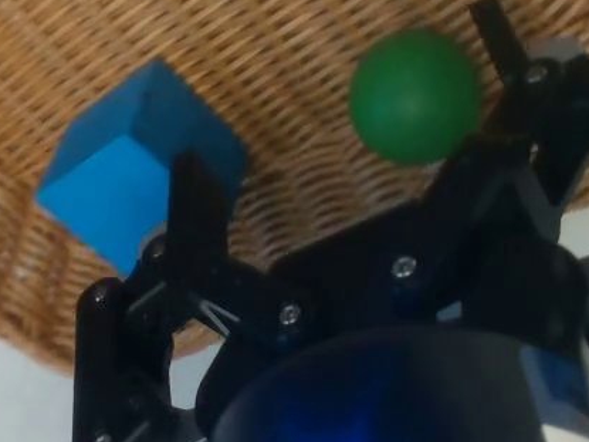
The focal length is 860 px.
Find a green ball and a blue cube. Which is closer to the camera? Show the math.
Green ball: at (416, 84), depth ≈ 26.4 cm
Blue cube: at (104, 186), depth ≈ 29.1 cm
Comparison: 26.4 < 29.1
Answer: green ball
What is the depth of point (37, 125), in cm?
34.7
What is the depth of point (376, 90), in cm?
27.0
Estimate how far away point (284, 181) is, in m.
0.338
